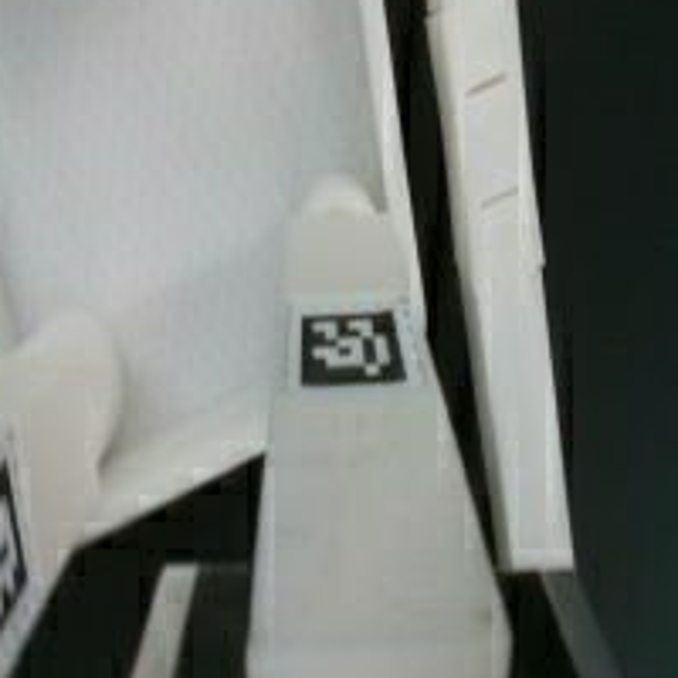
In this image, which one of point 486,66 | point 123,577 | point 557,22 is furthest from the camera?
point 123,577

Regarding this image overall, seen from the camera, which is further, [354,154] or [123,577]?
[123,577]

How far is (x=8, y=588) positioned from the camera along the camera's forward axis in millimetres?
127

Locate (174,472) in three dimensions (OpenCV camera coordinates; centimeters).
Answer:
(-5.4, 2.5, 17.4)

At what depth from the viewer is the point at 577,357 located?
7.82 inches

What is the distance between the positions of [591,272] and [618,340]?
18mm

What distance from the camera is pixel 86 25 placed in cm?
17.8

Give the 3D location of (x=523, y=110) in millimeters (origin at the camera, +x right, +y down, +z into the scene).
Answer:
(54, -38, 158)

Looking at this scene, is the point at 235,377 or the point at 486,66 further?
the point at 235,377

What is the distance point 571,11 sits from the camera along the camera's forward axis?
7.07 inches

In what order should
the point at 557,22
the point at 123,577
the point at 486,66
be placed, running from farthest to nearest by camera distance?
1. the point at 123,577
2. the point at 557,22
3. the point at 486,66

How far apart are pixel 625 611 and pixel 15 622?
212mm

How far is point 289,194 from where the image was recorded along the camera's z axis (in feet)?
0.61

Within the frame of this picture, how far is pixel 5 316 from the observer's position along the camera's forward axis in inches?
7.46

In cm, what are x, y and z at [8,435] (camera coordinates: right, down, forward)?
(-8.1, 1.3, 13.1)

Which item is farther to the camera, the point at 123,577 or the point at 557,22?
the point at 123,577

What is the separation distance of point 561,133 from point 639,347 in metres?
0.06

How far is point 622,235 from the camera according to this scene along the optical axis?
0.628 feet

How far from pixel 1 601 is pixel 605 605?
8.15 inches

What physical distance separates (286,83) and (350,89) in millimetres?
22

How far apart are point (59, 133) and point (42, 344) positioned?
0.04 m

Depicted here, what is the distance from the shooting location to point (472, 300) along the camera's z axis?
0.550 feet

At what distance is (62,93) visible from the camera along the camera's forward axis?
0.18m
